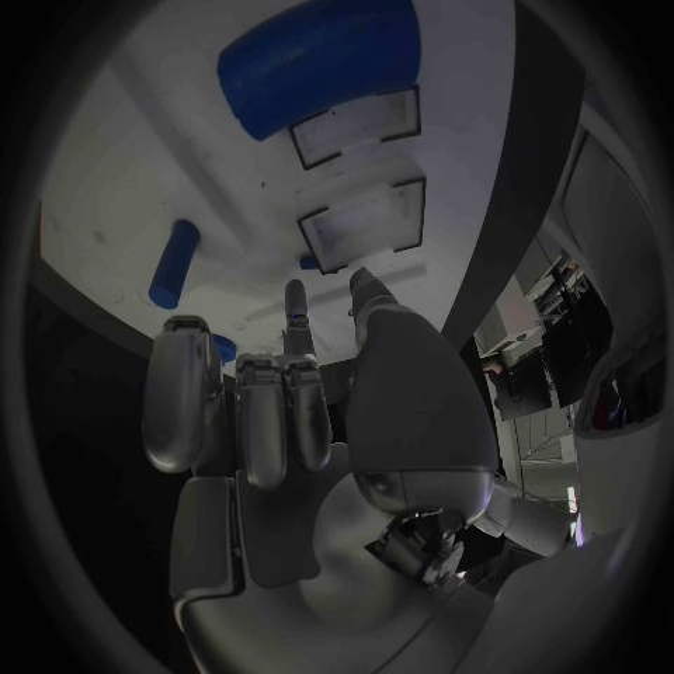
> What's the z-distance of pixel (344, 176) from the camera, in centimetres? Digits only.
8.9
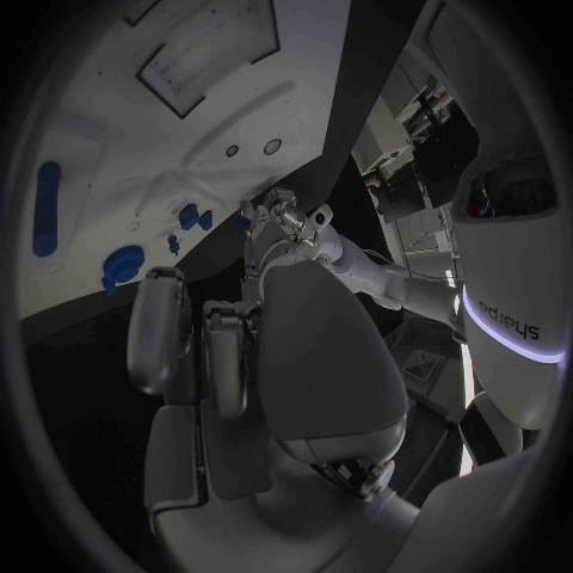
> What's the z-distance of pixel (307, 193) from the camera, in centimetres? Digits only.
43.3
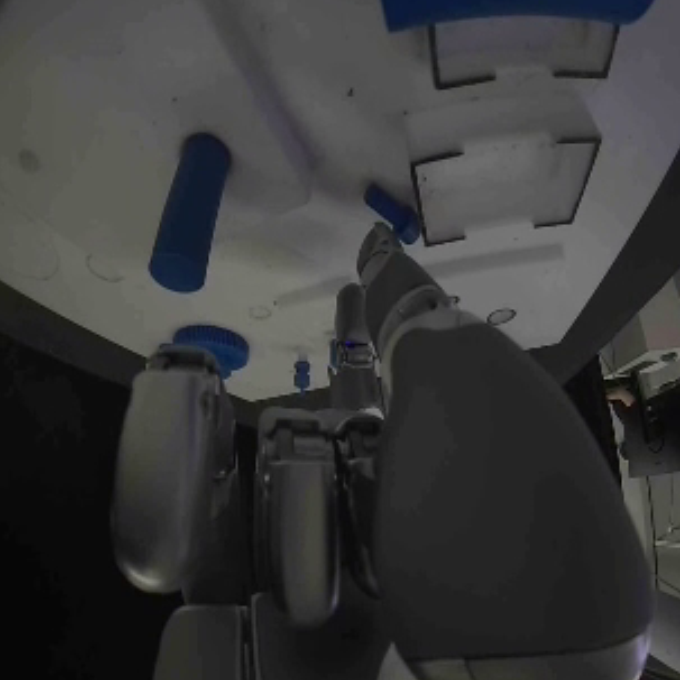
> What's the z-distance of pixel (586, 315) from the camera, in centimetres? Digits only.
21.9
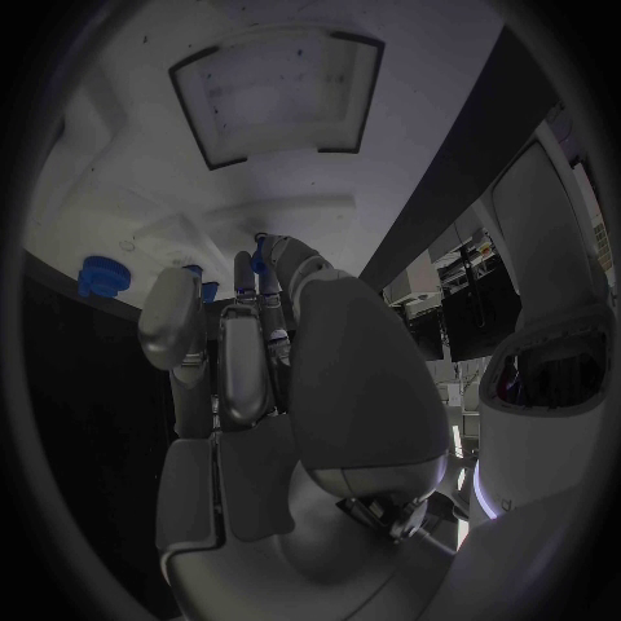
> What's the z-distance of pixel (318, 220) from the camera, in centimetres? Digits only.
12.6
